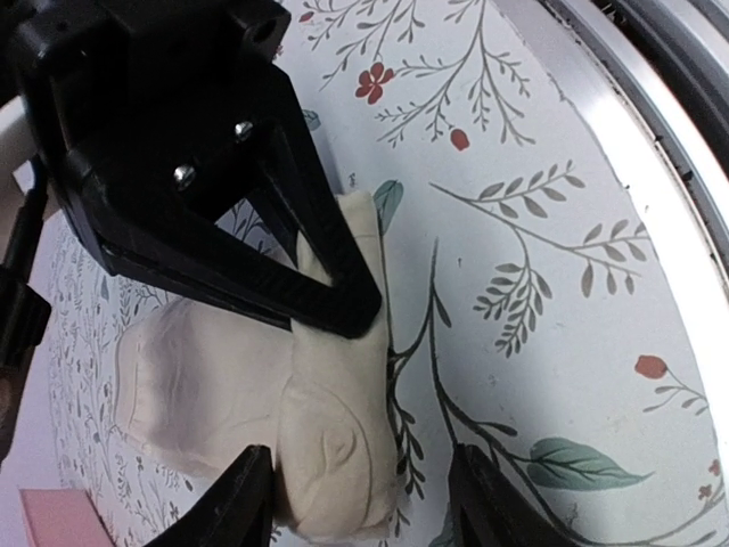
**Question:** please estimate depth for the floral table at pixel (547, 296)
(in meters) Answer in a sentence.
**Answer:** Looking through the camera, the floral table at pixel (547, 296) is about 0.095 meters away.

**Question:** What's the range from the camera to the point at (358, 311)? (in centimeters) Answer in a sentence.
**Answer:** Looking through the camera, the point at (358, 311) is about 10.9 centimeters away.

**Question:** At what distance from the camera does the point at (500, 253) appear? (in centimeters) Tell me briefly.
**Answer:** The depth of the point at (500, 253) is 10.5 centimeters.

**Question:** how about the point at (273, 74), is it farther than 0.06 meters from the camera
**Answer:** Yes.

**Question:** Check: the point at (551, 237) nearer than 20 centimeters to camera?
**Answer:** Yes.

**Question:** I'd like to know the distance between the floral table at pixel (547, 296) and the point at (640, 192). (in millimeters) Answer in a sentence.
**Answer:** Measured in 3D, the distance from the floral table at pixel (547, 296) to the point at (640, 192) is 39 millimeters.

